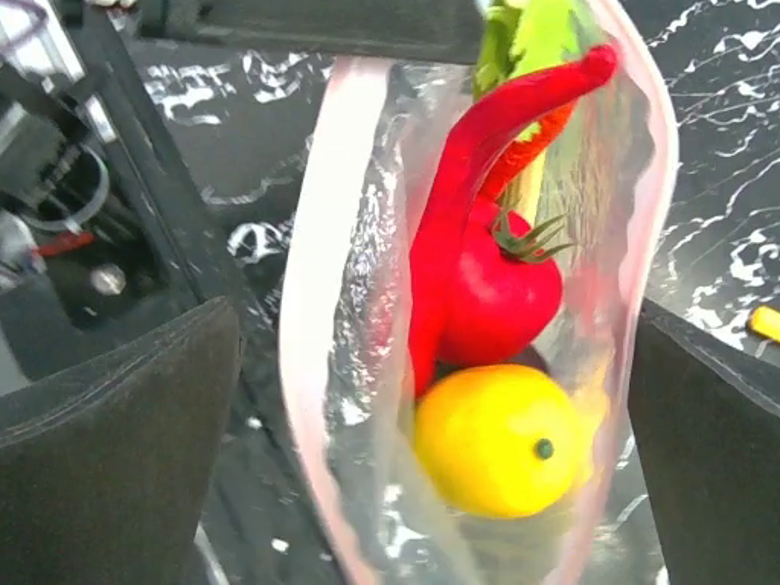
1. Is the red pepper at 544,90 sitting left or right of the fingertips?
I'm going with right.
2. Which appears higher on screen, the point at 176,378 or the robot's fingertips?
The robot's fingertips are higher in the photo.
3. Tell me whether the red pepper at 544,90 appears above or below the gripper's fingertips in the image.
The red pepper at 544,90 appears above the gripper's fingertips in the image.
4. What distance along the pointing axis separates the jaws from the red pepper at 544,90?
Around 4.8 cm forward.
